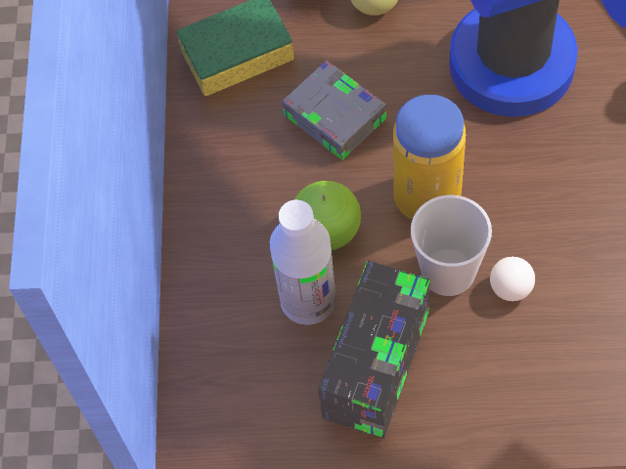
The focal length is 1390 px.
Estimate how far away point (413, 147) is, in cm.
126.9
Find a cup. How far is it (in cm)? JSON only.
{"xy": [450, 241], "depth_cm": 136.3}
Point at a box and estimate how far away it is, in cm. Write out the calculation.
Pixel: (335, 109)
Edge pixels: (301, 83), (368, 135)
Size in pixels = sqrt((368 - 301)^2 + (135 - 83)^2) = 85 px
Real size ≈ 8.8 cm
Depth = focal length * real size / size in pixels = 1390 * 8.8 / 85 = 143.9 cm
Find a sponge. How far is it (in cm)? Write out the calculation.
Pixel: (235, 45)
Edge pixels: (188, 64), (282, 25)
Size in pixels = sqrt((282 - 188)^2 + (64 - 25)^2) = 102 px
Real size ≈ 10.8 cm
Depth = focal length * real size / size in pixels = 1390 * 10.8 / 102 = 147.2 cm
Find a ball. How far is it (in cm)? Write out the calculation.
Pixel: (513, 278)
Edge pixels: (490, 278), (534, 278)
Size in pixels = 534 - 490 = 44 px
Real size ≈ 4.1 cm
Depth = focal length * real size / size in pixels = 1390 * 4.1 / 44 = 129.5 cm
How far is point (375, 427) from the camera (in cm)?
127.2
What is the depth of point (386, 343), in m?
1.25
